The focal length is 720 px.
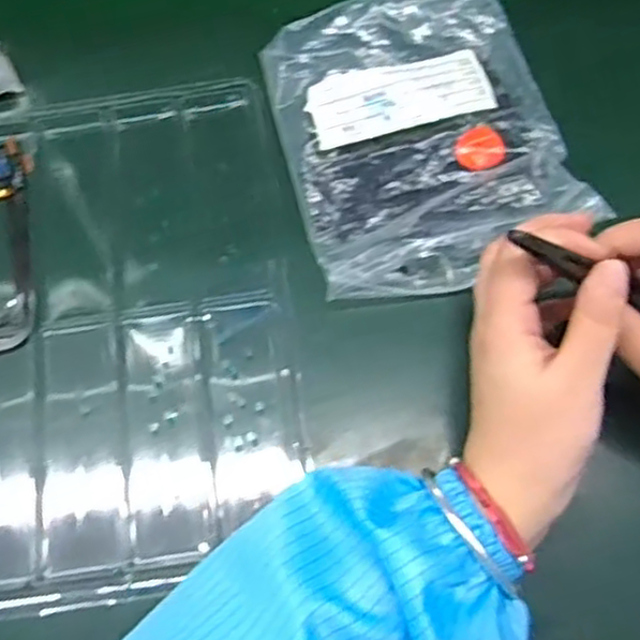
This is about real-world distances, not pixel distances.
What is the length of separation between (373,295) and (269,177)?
0.303 feet

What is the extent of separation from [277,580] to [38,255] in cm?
22.3

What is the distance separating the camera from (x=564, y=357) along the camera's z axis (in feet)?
0.925

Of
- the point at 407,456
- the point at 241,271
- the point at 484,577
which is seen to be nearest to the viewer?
the point at 484,577

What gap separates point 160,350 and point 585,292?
0.207m

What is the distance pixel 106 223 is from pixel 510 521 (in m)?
0.257

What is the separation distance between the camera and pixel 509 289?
291 millimetres

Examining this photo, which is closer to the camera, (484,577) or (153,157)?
(484,577)

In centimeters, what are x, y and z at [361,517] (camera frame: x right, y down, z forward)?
(1.6, 7.6, 28.1)

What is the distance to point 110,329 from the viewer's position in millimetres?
375

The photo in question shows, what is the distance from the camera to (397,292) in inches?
14.52

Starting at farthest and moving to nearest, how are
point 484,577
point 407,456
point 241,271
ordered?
point 241,271, point 407,456, point 484,577

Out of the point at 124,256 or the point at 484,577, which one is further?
the point at 124,256

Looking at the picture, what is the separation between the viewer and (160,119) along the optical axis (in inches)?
16.50

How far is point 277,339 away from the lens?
37.0 cm

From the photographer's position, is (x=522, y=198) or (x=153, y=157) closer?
(x=522, y=198)

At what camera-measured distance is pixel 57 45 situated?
48.9 centimetres

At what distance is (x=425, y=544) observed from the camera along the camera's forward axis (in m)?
0.276

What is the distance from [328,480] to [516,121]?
0.728ft

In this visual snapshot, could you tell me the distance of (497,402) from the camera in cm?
29.2

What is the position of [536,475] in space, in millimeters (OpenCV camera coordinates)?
(85, 60, 285)

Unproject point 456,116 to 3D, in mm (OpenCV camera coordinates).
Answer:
(74, -110, 386)

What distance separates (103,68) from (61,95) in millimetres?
36
